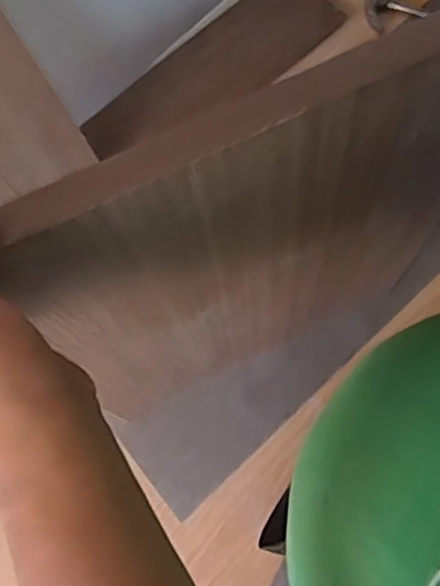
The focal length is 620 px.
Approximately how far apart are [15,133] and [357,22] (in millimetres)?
525

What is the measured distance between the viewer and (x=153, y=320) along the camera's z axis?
1.435 feet

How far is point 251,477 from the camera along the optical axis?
76.3 centimetres

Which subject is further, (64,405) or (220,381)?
(220,381)

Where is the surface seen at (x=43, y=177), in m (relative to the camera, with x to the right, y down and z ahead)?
(-0.222, -0.145, 0.762)

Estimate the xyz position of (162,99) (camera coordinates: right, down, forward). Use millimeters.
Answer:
(-79, -266, 831)

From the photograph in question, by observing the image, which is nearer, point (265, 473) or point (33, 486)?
point (33, 486)

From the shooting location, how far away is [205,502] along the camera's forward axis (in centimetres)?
75.4

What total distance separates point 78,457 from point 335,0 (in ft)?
2.844

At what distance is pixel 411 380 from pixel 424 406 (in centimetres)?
3.4

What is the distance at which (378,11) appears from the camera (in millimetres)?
888

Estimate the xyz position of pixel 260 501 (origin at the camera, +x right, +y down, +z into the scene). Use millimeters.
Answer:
(46, 240, 760)

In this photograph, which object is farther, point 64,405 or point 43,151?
point 43,151

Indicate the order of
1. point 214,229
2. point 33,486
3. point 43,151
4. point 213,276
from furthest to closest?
point 43,151, point 213,276, point 214,229, point 33,486

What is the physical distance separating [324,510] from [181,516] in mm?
449

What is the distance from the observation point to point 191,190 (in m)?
0.282

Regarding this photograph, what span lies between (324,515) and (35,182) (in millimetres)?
570

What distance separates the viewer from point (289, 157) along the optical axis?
0.298 metres

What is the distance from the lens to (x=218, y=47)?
2.929 feet

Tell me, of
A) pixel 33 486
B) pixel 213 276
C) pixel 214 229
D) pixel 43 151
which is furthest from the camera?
pixel 43 151

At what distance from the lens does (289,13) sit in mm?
902

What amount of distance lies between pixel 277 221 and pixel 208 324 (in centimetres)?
15.3

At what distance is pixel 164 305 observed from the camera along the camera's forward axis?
422 mm
